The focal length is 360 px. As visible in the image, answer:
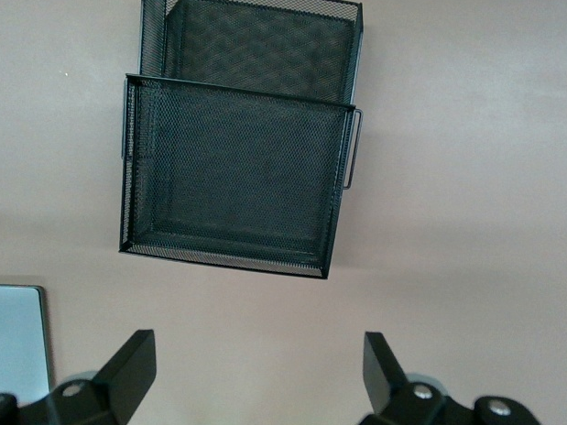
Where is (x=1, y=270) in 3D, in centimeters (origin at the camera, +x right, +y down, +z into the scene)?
(-46.3, 9.6, 58.1)

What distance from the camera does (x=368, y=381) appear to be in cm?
13.9

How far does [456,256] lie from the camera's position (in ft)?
1.84

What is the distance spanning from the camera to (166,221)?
527mm

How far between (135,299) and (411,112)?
0.53 m

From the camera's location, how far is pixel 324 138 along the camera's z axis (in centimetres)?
41.3

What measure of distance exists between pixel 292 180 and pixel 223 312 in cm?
26.3

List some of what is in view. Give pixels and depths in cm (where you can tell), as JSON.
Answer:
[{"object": "closed grey laptop", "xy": [16, 342], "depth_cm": 60.3}, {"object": "two-tier black mesh tray", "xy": [237, 92]}]

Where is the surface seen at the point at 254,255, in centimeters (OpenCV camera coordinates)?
(-3.7, 5.3, 44.5)

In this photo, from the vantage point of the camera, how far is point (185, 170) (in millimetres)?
494

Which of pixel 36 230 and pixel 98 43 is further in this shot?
pixel 36 230

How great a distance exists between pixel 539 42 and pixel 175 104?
0.51 m

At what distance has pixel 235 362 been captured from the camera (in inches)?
23.87

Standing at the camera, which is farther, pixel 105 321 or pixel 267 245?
pixel 105 321

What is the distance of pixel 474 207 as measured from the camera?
54.6 cm

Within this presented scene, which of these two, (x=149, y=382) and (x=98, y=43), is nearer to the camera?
(x=149, y=382)

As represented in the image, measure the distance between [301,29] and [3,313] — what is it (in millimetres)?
662

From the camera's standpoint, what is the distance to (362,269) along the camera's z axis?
1.867ft
